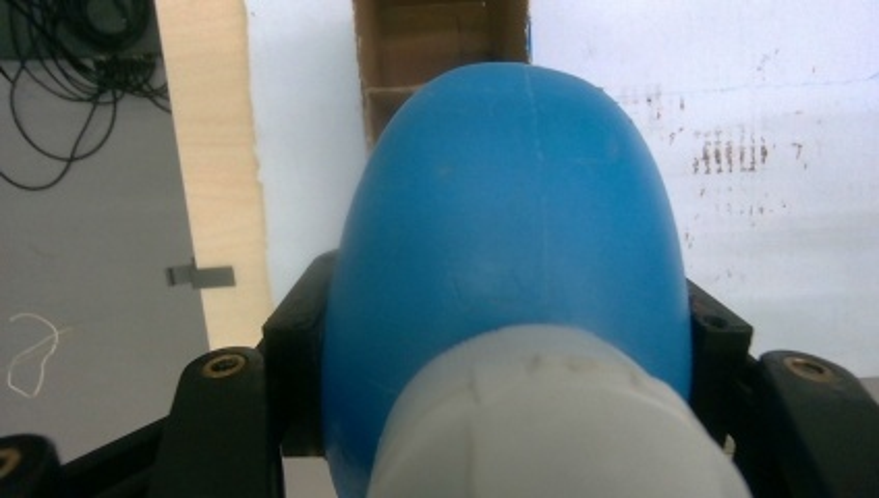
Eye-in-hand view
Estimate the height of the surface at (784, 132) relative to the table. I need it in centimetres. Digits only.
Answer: 0
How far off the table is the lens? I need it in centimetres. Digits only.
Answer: 43
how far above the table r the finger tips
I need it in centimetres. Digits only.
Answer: 32
